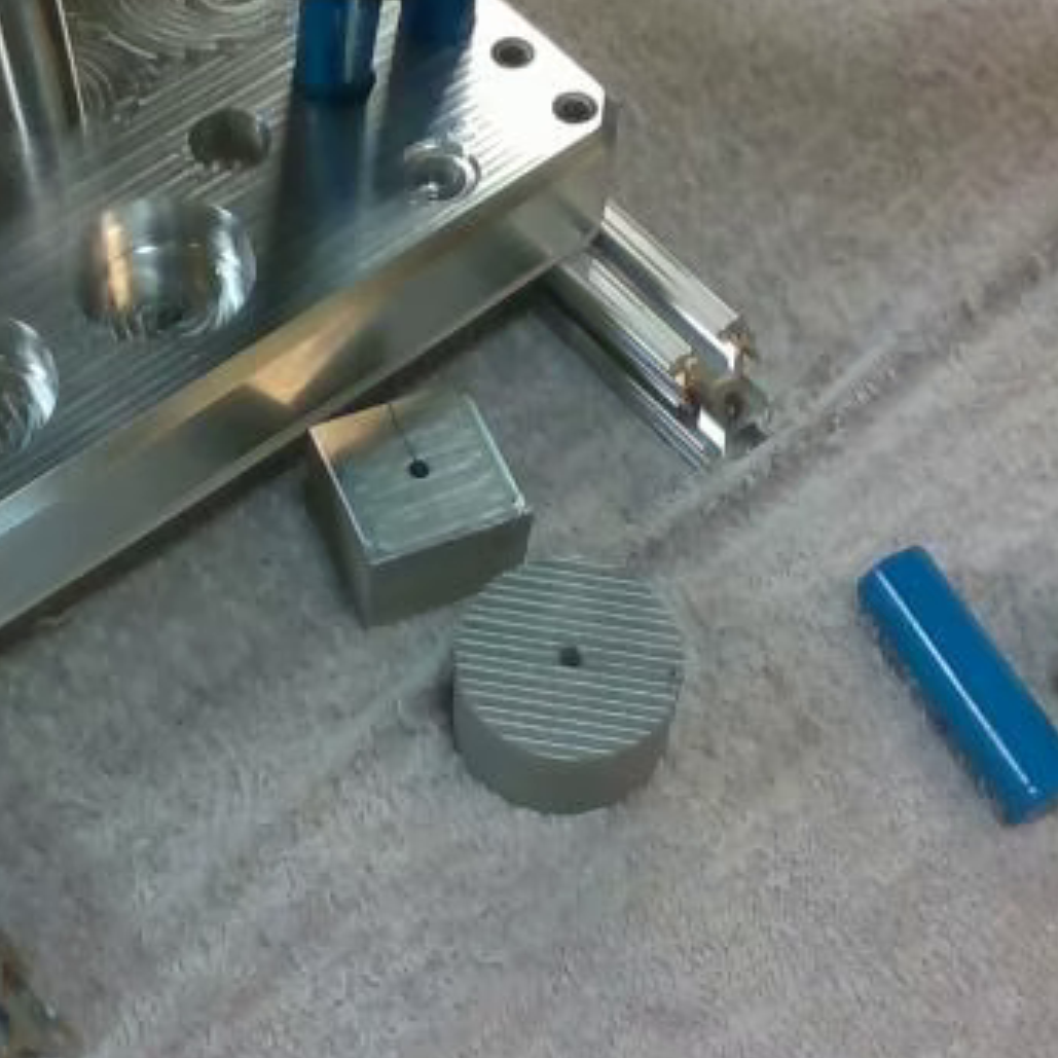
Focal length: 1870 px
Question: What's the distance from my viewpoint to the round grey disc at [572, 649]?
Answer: 40.0 centimeters or so.

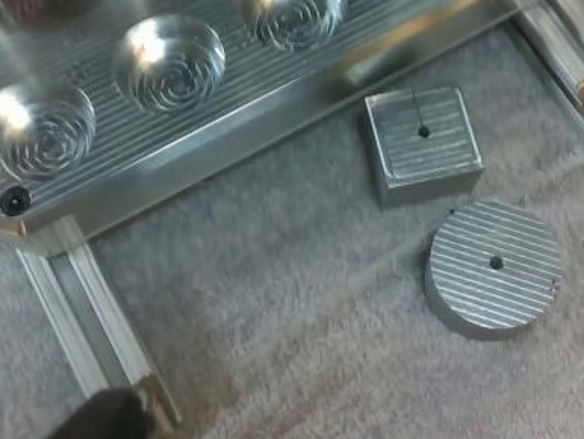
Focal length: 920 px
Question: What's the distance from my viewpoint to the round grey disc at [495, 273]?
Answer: 34.0 centimeters or so.

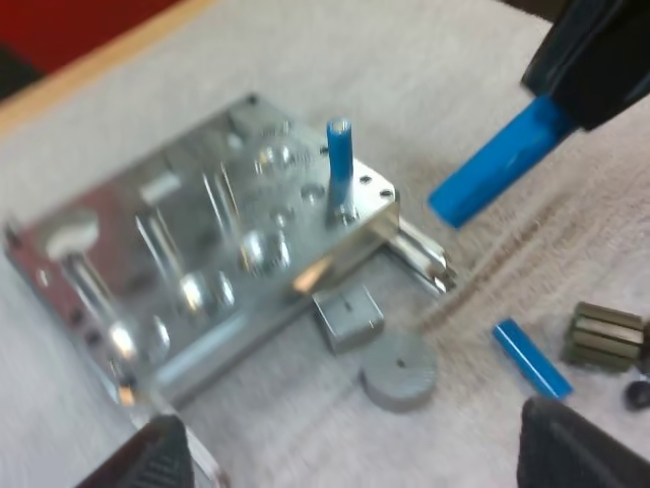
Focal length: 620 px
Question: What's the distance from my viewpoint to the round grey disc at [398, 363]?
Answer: 41.0 centimeters or so.

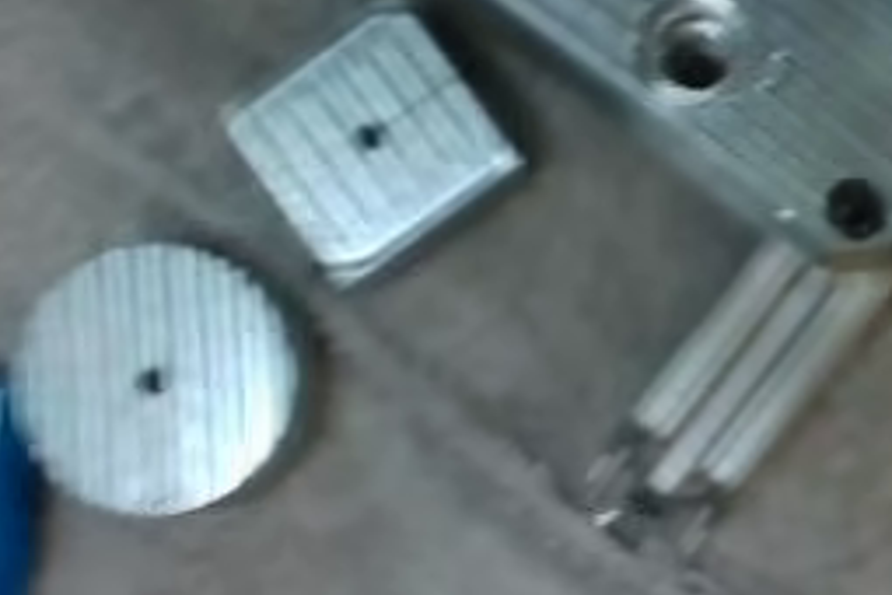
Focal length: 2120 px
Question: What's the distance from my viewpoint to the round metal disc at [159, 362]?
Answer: 38.2 centimeters or so.

